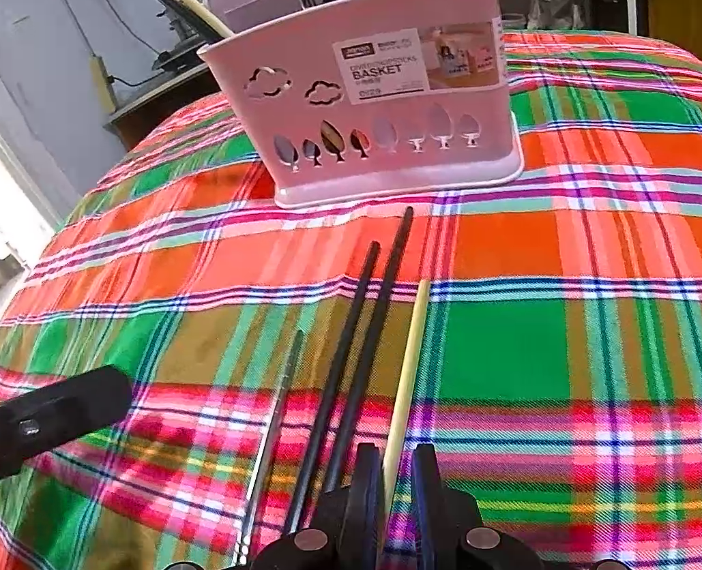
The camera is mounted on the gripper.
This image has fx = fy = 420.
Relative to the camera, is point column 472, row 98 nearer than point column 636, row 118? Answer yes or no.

yes

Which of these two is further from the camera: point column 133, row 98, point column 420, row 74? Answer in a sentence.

Point column 133, row 98 is farther.

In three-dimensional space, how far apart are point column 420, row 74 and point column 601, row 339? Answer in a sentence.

I get 138mm.

